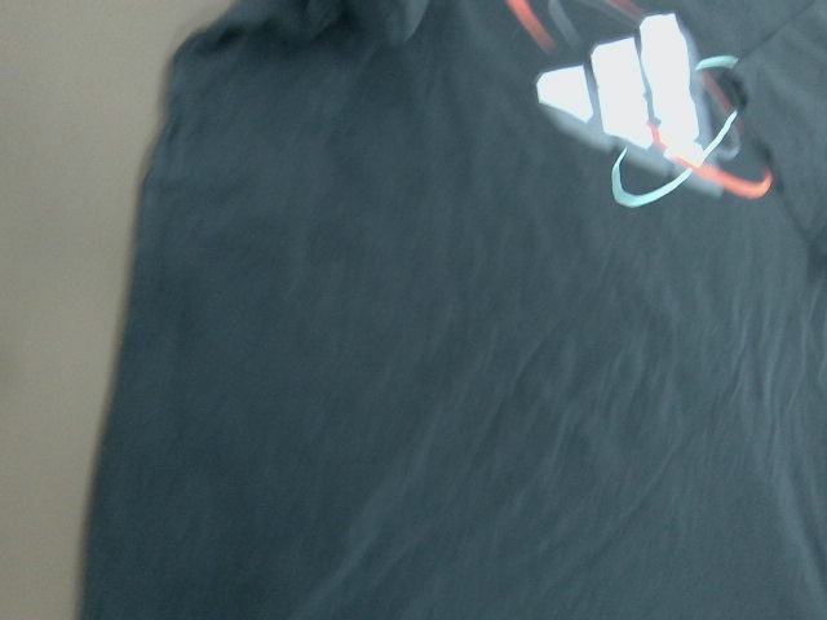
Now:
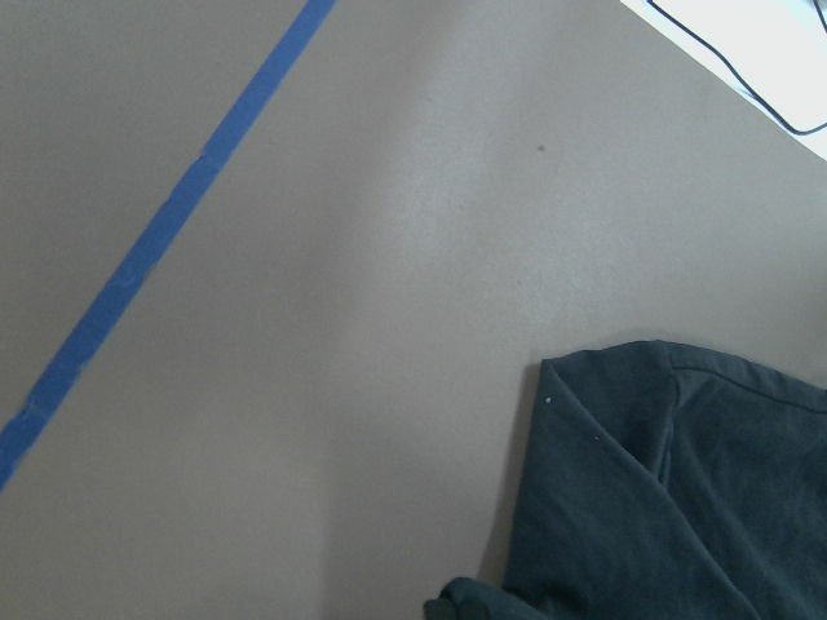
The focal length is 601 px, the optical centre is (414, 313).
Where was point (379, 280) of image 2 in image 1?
out of view
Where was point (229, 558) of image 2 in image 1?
out of view
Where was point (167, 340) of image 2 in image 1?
out of view
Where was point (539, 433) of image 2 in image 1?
out of view
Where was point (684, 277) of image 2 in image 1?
out of view
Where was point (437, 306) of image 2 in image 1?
out of view
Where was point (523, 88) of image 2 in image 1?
out of view
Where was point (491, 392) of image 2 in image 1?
out of view
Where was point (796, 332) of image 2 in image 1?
out of view
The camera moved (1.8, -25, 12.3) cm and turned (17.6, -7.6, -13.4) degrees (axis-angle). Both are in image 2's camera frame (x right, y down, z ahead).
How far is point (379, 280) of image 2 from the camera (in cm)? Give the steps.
Same point in image 1: out of view, so can't triangulate
Depth by eye ≈ 24.6 cm
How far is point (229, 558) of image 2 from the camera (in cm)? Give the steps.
Same point in image 1: out of view, so can't triangulate
Depth by eye ≈ 20.4 cm
